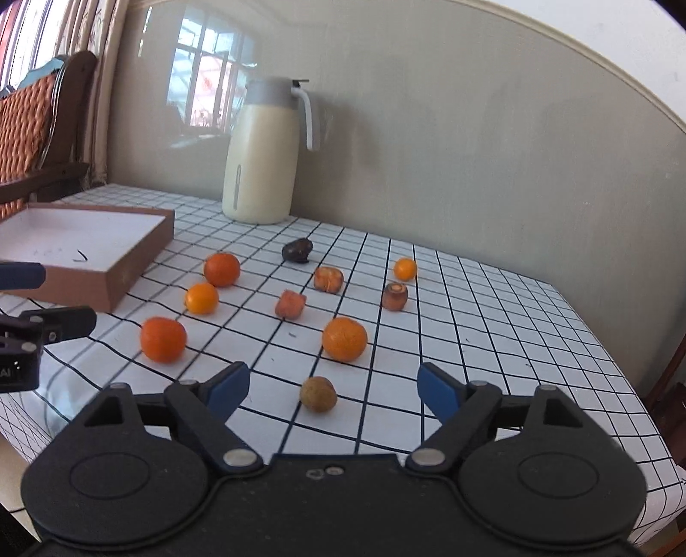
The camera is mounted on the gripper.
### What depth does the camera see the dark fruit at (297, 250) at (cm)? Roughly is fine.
~43 cm

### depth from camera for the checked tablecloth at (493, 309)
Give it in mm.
~428 mm

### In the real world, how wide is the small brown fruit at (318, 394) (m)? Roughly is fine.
~0.03 m

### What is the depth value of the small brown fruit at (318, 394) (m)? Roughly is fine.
~0.21 m

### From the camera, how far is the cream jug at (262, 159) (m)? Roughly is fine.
~0.50 m

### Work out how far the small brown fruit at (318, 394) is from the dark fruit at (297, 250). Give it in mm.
~254 mm

